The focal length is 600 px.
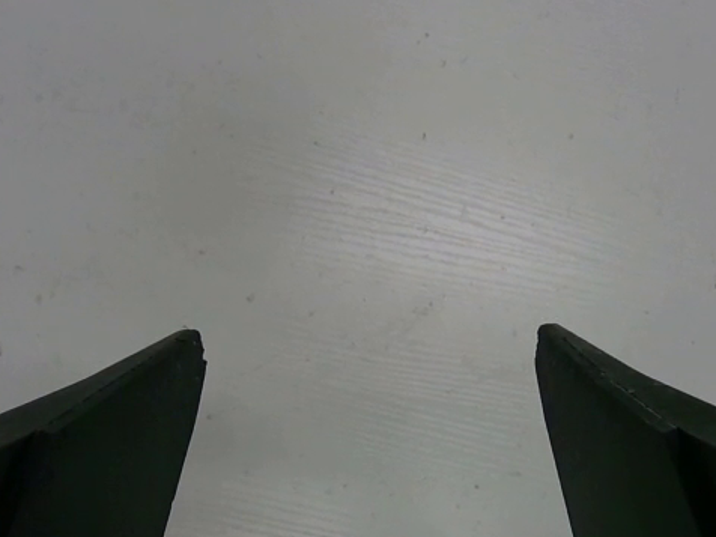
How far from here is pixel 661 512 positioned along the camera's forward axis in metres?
0.079

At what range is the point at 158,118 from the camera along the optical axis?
1.046ft

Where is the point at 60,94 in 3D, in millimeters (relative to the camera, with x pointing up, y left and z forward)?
(91, 154, 315)

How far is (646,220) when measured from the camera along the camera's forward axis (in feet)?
1.118

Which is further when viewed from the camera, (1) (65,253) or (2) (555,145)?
(2) (555,145)

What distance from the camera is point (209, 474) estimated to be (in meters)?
0.308

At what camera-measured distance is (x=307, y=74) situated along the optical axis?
32.8 centimetres

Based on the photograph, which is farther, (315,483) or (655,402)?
(315,483)

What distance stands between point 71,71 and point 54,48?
1.5 centimetres

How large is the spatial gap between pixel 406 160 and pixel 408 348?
104 mm

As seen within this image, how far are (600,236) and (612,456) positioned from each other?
265 mm

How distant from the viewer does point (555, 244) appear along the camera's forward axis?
0.334 m

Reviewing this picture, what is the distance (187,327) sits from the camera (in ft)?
1.024

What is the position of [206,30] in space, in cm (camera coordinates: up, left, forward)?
(12.9, 8.2, 32.5)

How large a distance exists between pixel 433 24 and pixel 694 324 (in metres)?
0.232

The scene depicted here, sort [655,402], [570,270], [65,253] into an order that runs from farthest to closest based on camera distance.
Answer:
1. [570,270]
2. [65,253]
3. [655,402]

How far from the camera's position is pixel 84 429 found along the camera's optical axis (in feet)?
0.309

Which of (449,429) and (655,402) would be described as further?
(449,429)

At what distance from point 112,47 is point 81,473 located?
284 millimetres

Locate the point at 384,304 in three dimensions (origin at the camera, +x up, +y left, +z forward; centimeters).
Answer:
(-1.9, -1.5, 32.2)

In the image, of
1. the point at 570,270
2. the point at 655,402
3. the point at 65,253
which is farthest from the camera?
the point at 570,270

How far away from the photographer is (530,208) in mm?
334

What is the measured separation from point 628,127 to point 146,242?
28.1cm
